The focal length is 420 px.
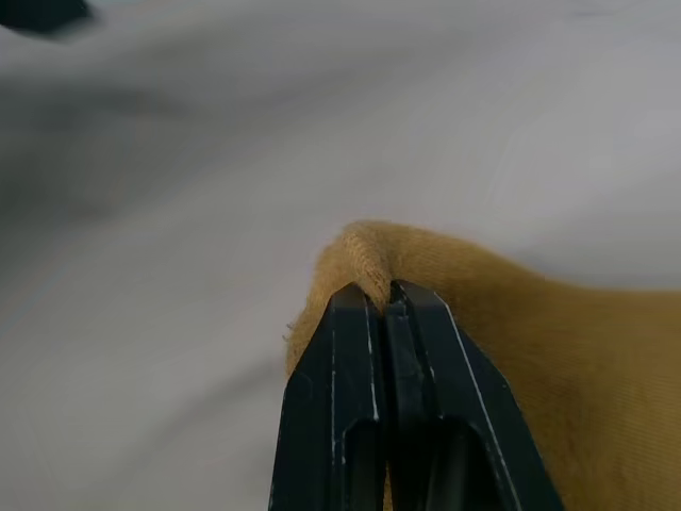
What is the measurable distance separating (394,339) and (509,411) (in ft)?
0.063

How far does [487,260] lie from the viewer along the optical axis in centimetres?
11.6

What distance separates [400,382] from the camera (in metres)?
0.061

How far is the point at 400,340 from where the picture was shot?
0.067m

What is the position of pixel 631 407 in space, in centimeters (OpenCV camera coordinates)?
(6.3, 3.2, 8.8)

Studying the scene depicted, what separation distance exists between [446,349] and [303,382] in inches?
0.88

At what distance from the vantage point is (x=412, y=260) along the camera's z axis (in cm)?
10.7

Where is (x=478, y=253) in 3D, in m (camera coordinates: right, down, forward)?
(0.039, 0.000, 0.116)

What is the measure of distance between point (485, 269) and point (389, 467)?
0.068m

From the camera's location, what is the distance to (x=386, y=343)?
2.68 inches

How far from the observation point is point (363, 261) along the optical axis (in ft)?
0.297

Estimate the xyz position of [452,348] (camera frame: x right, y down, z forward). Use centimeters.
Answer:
(1.8, 1.5, 6.5)

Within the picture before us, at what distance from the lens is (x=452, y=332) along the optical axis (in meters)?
0.068

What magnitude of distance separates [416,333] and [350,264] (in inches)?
1.14

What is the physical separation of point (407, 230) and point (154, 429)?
0.096m

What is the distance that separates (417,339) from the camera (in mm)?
67

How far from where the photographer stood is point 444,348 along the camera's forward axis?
0.065 metres
